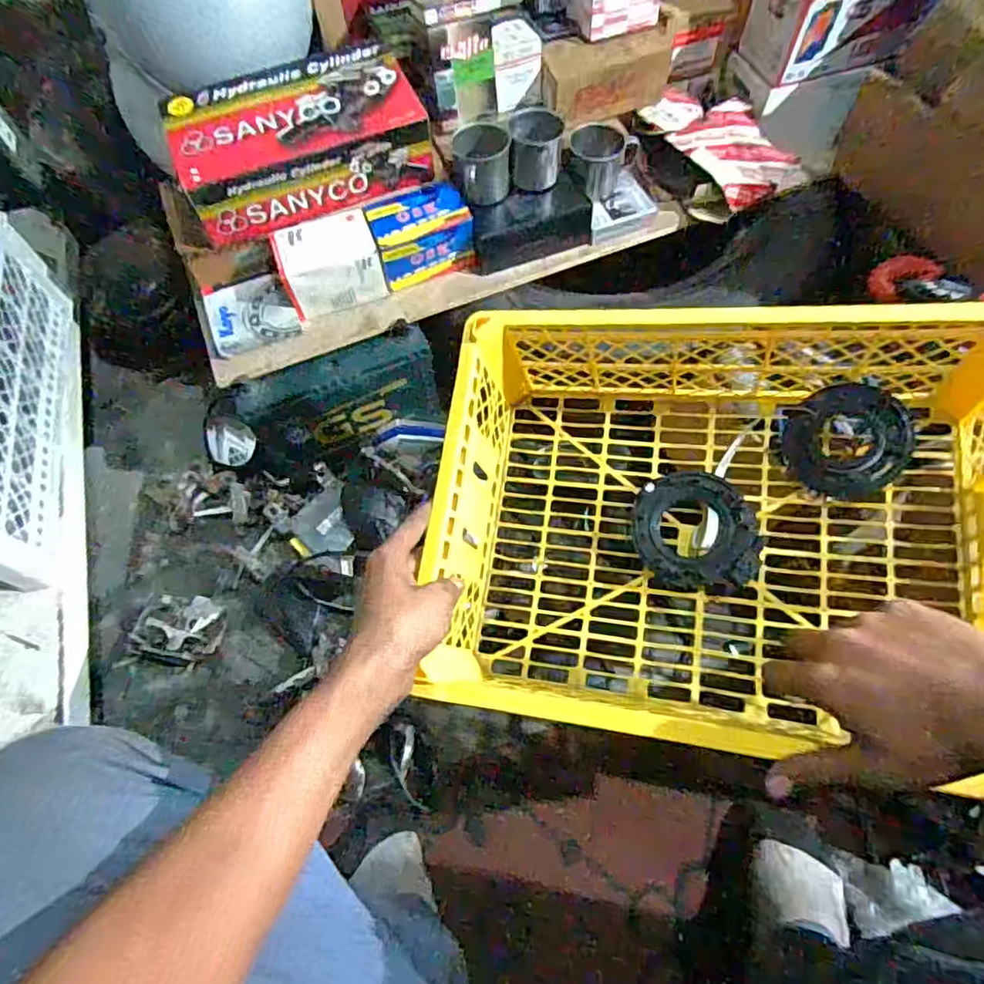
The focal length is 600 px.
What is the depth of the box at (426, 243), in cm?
70.8
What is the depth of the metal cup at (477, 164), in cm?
69.4
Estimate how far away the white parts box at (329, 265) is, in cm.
69.6
